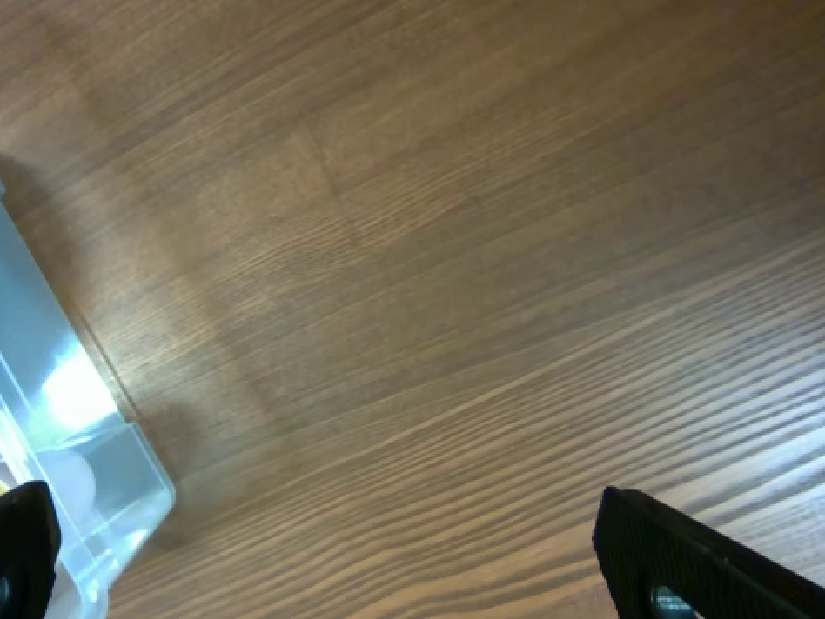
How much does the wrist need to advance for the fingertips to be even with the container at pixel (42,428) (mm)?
I'd say 201 mm.
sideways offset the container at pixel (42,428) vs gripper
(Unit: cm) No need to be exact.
It comes to 18 cm left.
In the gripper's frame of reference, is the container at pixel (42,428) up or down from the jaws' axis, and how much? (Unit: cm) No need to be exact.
Go 14 cm down.
